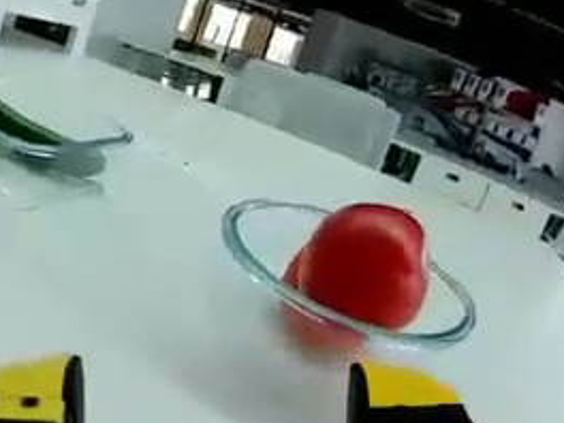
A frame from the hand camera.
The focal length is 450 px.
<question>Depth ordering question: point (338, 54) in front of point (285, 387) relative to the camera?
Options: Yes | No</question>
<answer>No</answer>
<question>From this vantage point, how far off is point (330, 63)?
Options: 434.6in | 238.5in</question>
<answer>238.5in</answer>
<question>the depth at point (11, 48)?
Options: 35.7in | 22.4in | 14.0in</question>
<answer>35.7in</answer>
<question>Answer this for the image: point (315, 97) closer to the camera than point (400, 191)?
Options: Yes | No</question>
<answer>No</answer>
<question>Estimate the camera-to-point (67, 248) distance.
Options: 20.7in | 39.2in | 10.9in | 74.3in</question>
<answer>10.9in</answer>
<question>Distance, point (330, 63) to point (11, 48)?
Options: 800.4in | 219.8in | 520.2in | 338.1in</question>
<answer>219.8in</answer>
